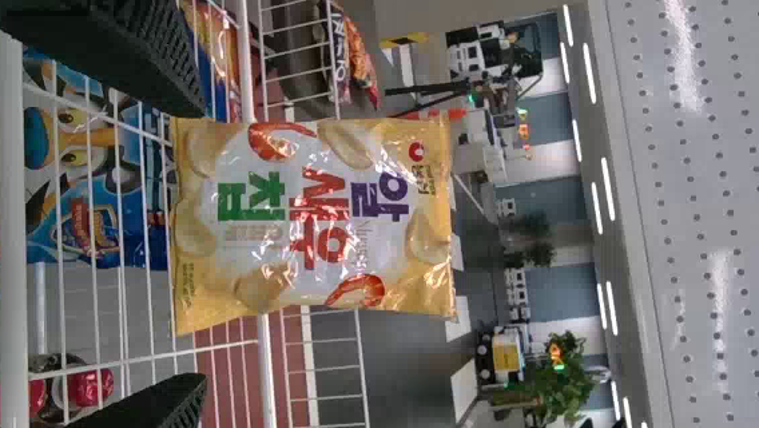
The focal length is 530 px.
From this photo, how wide is the yellow snack bag located at (316,222)? [millimetres] No need to be exact. Write numbers in words. -> One hundred forty-nine millimetres
If I'm looking through this camera, how far away is the yellow snack bag located at (316,222)? [millimetres] No need to be exact. Write numbers in words. -> Four hundred sixteen millimetres
wondering how long the yellow snack bag located at (316,222) is
[millimetres] No need to be exact. Write numbers in words. -> Two hundred twenty-three millimetres
